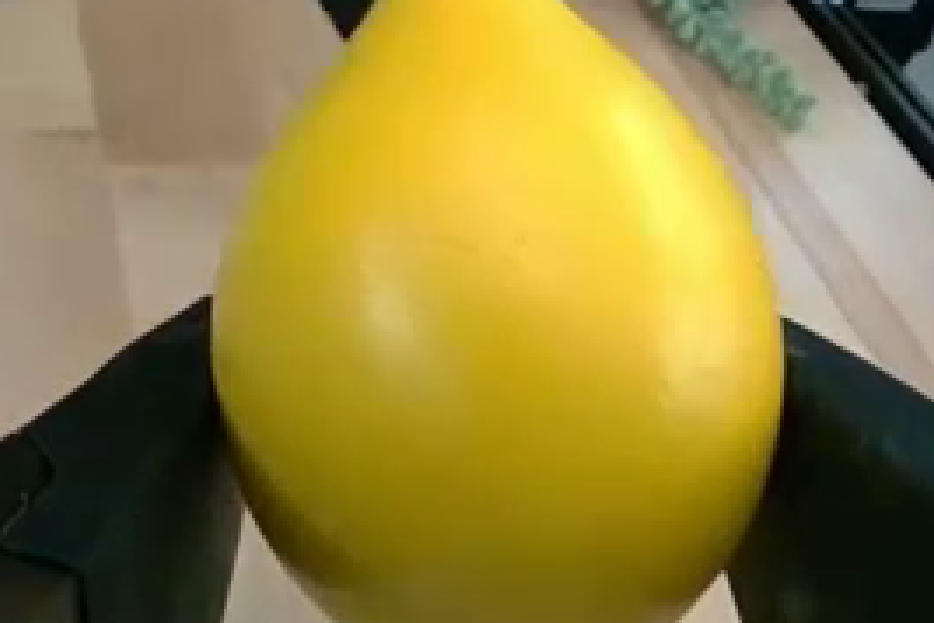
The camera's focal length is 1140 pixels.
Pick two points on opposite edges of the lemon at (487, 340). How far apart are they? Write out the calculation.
Actual size ≈ 4.5 cm
Edges: (278, 136), (721, 568)
Size in the image = sqrt((721 - 278)^2 + (568 - 136)^2) = 619 px
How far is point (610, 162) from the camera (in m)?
0.08
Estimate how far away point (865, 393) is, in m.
0.08
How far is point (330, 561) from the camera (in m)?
0.08
